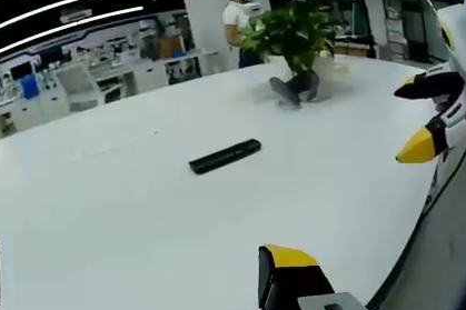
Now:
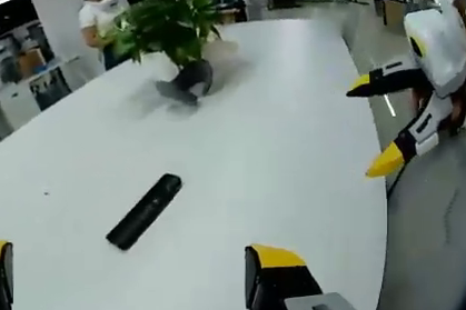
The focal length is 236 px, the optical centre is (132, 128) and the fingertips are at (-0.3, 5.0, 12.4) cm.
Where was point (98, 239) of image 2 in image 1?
[181, 163]
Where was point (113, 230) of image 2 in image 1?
[197, 160]
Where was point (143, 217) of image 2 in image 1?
[223, 158]
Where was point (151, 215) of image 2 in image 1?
[230, 159]
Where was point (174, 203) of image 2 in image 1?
[250, 158]
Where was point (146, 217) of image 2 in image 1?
[225, 159]
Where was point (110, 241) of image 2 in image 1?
[191, 166]
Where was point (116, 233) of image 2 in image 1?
[197, 162]
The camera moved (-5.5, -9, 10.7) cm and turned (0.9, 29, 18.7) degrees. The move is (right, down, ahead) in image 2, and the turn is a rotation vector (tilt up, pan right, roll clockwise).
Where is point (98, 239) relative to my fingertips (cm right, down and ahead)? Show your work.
Same point in image 1: (181, 163)
Lens distortion: too large to triangulate
Estimated depth: about 32.9 cm
Right of the camera: about -5.2 cm
Down from the camera: about 16.9 cm
From the fingertips = (right, down, depth) - fingertips = (-5.2, 16.9, 32.9) - (-0.3, 5.0, 12.4) = (-4.9, 11.9, 20.5) cm
Between the fingers? no
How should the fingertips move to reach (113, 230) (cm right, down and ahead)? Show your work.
Same point in image 1: (197, 160)
Lens distortion: too large to triangulate
Estimated depth: about 32.4 cm
Right of the camera: about -2.7 cm
Down from the camera: about 15.0 cm
From the fingertips = (right, down, depth) - fingertips = (-2.7, 15.0, 32.4) - (-0.3, 5.0, 12.4) = (-2.4, 10.0, 20.0) cm
Between the fingers? no
